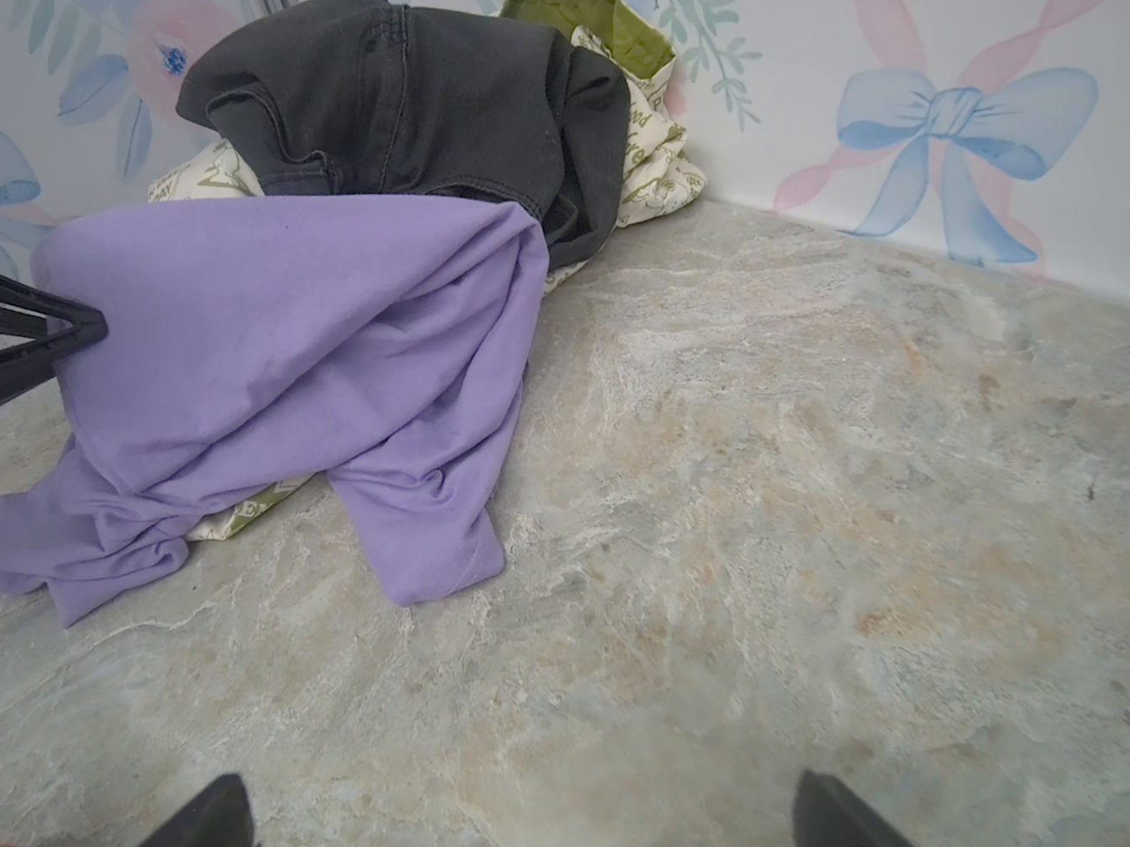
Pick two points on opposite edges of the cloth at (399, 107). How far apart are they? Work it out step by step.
Actual size ≈ 29.7 cm
Endpoints: (200, 57), (620, 163)
Size in pixels = √((620 − 200)² + (163 − 57)²) = 433 px
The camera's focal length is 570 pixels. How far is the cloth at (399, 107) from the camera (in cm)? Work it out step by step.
Distance = focal length × actual size ÷ size in pixels = 570 × 29.7 ÷ 433 = 39.1 cm
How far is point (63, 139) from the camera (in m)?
0.56
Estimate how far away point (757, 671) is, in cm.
27.4
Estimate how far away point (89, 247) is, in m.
0.31
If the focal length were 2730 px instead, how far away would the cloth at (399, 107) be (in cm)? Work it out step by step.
Distance = focal length × actual size ÷ size in pixels = 2730 × 29.7 ÷ 433 = 187.3 cm
